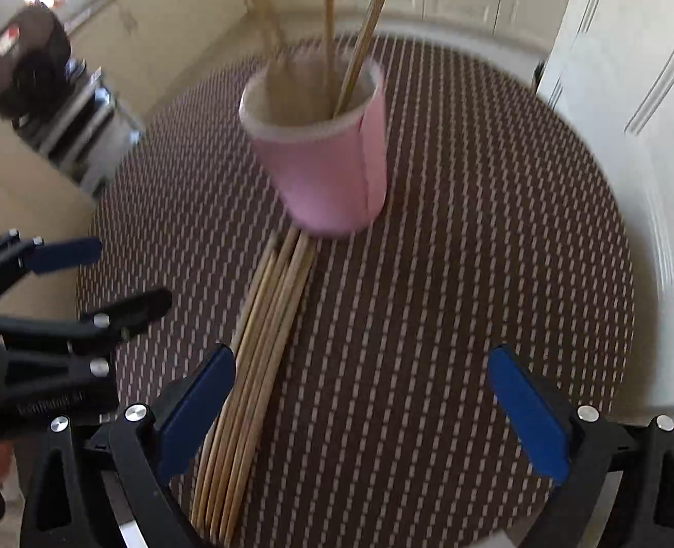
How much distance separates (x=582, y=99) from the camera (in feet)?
1.253

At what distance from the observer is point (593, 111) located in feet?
1.131

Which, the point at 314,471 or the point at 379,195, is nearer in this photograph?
the point at 314,471

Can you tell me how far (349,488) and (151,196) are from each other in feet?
0.924

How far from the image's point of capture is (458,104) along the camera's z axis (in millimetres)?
238

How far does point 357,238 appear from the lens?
0.209m

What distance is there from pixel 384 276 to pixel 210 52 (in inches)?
78.30

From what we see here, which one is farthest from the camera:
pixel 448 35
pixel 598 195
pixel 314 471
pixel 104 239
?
pixel 448 35

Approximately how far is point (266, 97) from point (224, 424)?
20.4 cm

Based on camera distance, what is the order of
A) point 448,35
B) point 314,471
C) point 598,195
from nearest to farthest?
point 314,471 → point 598,195 → point 448,35

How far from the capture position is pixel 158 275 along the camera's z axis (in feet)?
0.733

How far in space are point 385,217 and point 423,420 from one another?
13.3 cm

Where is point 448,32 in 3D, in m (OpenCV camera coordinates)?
(0.570, -1.282, 1.258)

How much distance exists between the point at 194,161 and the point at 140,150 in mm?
94

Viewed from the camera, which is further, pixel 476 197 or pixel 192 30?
pixel 192 30

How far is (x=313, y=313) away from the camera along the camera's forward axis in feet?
0.646

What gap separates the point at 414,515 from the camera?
0.145 m

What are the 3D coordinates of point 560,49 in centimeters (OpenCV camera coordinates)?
(48.8, -49.7, 43.9)

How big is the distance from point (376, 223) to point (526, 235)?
0.106 meters

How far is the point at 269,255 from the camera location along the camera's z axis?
0.212 metres

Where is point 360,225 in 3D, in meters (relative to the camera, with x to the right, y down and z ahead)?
(0.016, -0.032, 0.207)

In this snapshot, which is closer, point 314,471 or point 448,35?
point 314,471

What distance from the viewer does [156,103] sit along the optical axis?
1.321 m
